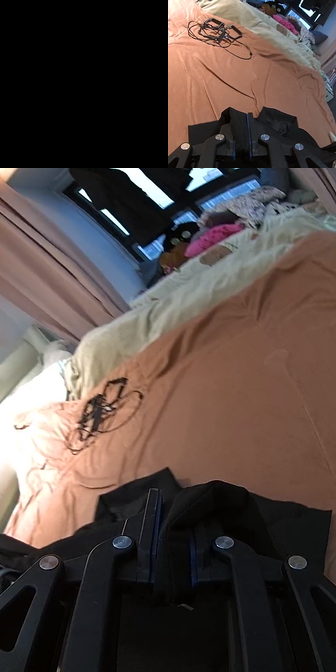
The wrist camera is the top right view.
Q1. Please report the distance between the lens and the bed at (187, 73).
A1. 30 centimetres

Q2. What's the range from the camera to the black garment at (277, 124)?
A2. 36 centimetres

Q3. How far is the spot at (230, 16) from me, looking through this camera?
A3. 75 centimetres

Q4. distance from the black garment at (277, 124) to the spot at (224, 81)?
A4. 23 centimetres

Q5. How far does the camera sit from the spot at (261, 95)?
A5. 44 centimetres

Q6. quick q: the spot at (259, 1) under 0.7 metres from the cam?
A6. no

